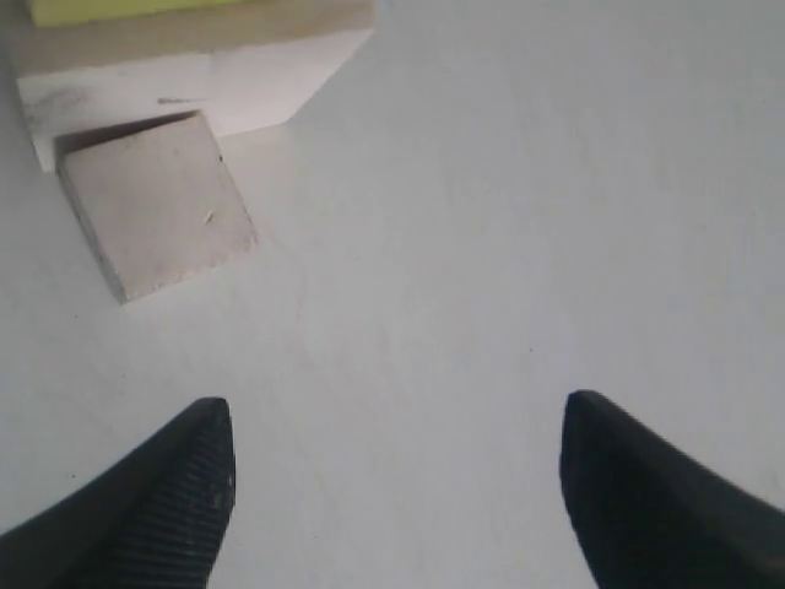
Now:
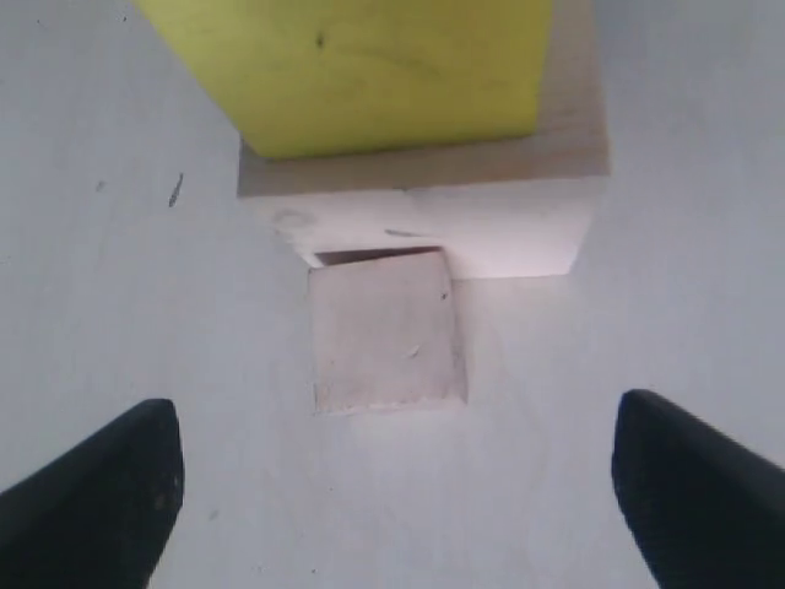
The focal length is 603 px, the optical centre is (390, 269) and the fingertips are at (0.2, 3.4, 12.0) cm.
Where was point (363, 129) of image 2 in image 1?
out of view
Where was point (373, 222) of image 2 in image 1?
[150, 92]
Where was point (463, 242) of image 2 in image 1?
[222, 103]
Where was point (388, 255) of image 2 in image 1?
[149, 127]
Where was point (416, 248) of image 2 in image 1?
[175, 115]
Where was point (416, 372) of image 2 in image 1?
[215, 234]
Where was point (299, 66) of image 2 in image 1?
out of view
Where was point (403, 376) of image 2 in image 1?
[204, 242]
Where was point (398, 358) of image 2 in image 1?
[194, 227]
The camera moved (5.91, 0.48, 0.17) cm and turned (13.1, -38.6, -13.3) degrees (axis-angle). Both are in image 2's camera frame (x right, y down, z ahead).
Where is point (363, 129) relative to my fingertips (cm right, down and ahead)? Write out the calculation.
Same point in image 1: out of view, so can't triangulate
Depth ≈ 12.3 cm
Right of the camera = (x - centre x) * depth / focal length = (363 - 390) * 12.3 / 603 = -0.6 cm
Down from the camera = (y - centre y) * depth / focal length = (129 - 269) * 12.3 / 603 = -2.9 cm
Offset = (right, down, depth) - fingertips = (-0.6, -2.9, 12.3) - (0.2, 3.4, 12.0) = (-0.8, -6.3, 0.3) cm
Between the fingers? no
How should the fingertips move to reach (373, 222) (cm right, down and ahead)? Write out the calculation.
Same point in image 1: (150, 92)
Lens distortion: small
Without the rotation = (150, 92) rotated by (-13.1, 38.6, 13.3) degrees = (602, 240)
Shift in x = 602 - 373 = 229 px
Pixels from centre = 602 - 390 = 212 px
Depth = (focal length * move right - pixels from centre * move ahead) / shift = (603 * 5.91 - 212 * 0.17) / 229 = (3563.73 - 36.04) / 229 = 3527.69 / 229 = 15.4 cm
Right of the camera = (x - centre x) * depth / focal length = (373 - 390) * 15.4 / 603 = -0.4 cm
Down from the camera = (y - centre y) * depth / focal length = (222 - 269) * 15.4 / 603 = -1.2 cm
Offset = (right, down, depth) - fingertips = (-0.4, -1.2, 15.4) - (0.2, 3.4, 12.0) = (-0.6, -4.6, 3.4) cm
Between the fingers? no
